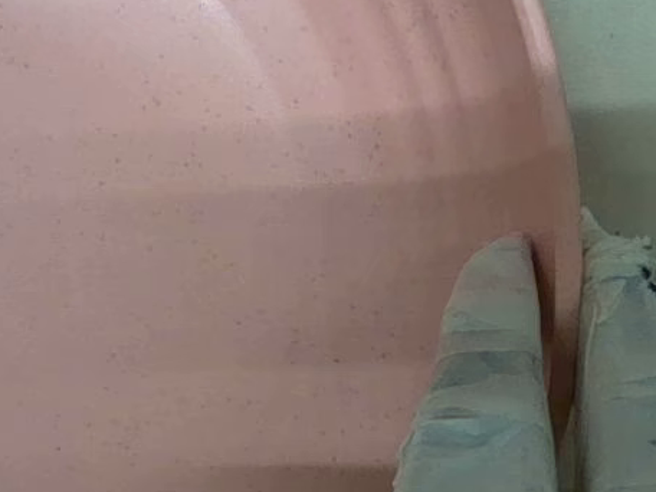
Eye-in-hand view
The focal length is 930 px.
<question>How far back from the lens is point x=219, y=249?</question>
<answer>6.8 inches</answer>
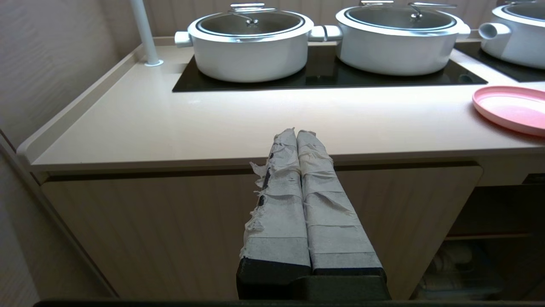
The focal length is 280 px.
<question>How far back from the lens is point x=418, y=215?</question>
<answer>22.9 inches</answer>
